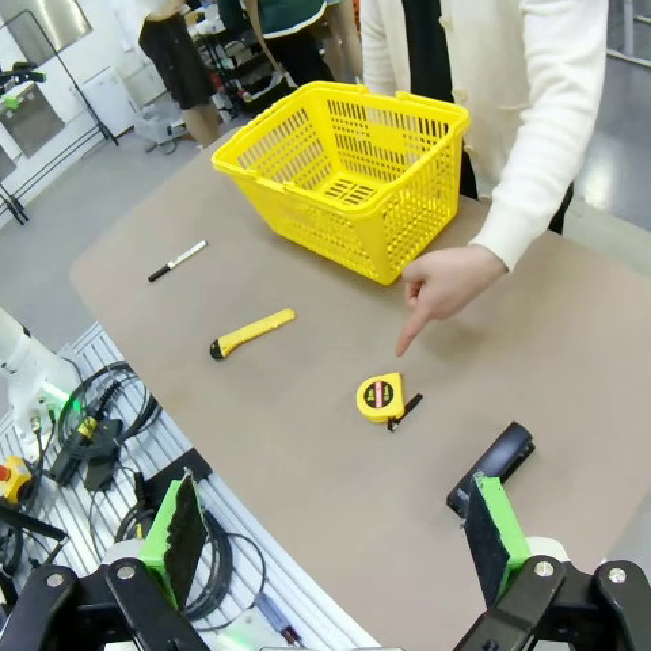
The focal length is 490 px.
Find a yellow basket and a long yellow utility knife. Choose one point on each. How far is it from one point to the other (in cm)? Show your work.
Yellow basket: pixel (349, 170), depth ≈ 90.4 cm
Long yellow utility knife: pixel (223, 346), depth ≈ 74.6 cm
Difference in the image plane ≈ 38.9 cm
Depth difference = 90.4 - 74.6 = 15.8 cm
Total distance = √(difference in the image plane² + depth difference²) = √(38.9² + 15.8²) = 42.0 cm
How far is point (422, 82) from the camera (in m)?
0.77
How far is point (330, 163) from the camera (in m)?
0.90
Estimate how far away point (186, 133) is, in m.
3.33
